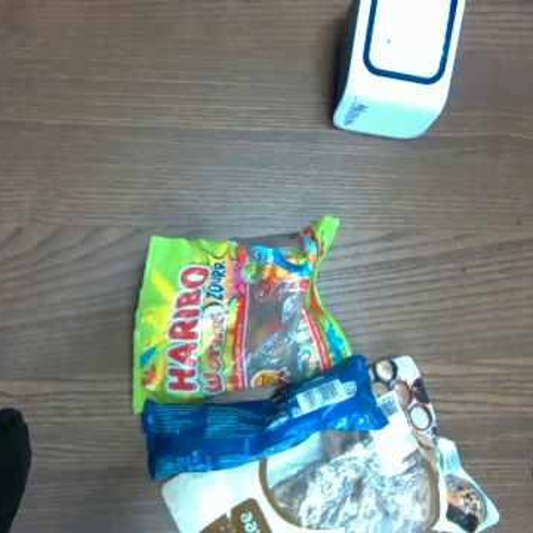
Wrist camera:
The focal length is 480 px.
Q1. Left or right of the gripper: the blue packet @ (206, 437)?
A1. left

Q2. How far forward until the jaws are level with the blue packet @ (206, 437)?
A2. approximately 7.7 inches

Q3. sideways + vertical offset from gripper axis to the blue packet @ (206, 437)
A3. left 2.0 inches / down 7.9 inches

